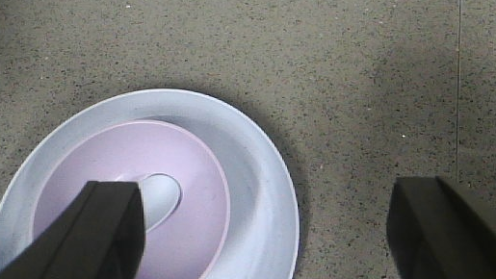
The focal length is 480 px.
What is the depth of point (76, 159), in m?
0.354
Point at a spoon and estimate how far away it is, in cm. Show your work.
Location: (161, 190)
Edge pixels: (157, 173), (164, 219)
Size in the image = sqrt((164 - 157)^2 + (219 - 173)^2) = 47 px
True size: about 3.7 cm
Depth = focal length * true size / size in the image = 480 * 3.7 / 47 = 37.8 cm
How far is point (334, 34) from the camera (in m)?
0.468
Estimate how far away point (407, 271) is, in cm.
10.2
